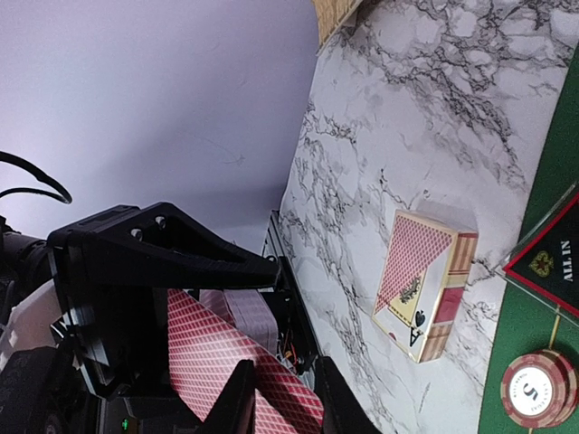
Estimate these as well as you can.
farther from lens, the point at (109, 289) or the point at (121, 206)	The point at (121, 206).
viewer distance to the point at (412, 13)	0.22 m.
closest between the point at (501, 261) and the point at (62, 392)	The point at (62, 392).
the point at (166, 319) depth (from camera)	0.18 m.
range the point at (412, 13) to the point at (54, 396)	0.34 m.
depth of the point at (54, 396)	0.08 m.
